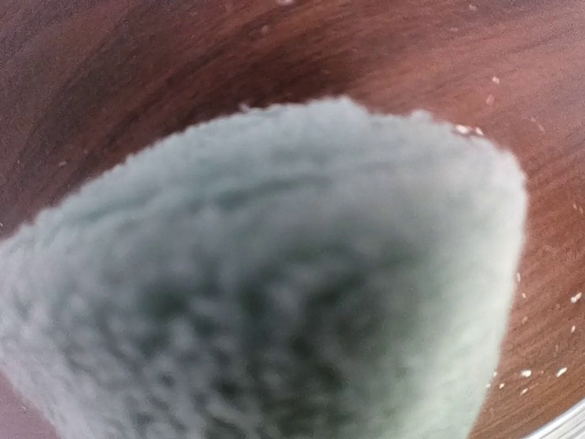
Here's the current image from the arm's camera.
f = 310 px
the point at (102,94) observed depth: 0.061 m
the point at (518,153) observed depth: 0.068 m
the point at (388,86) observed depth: 0.063 m
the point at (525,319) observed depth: 0.090 m
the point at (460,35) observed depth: 0.057 m
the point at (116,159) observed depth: 0.067 m
